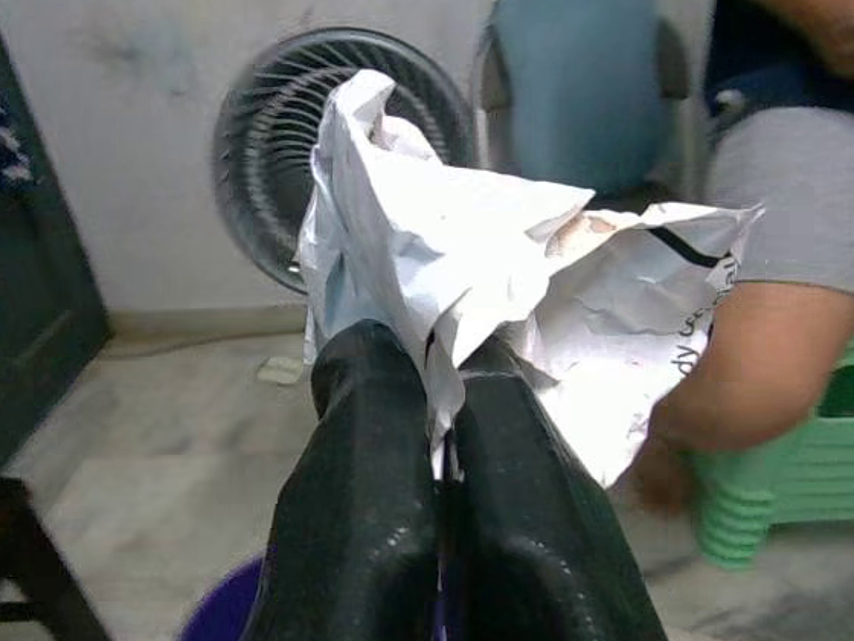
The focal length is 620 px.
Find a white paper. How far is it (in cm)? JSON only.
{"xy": [417, 244], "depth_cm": 7.4}
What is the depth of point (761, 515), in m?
0.885
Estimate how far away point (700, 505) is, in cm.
97.2
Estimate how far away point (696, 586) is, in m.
0.920
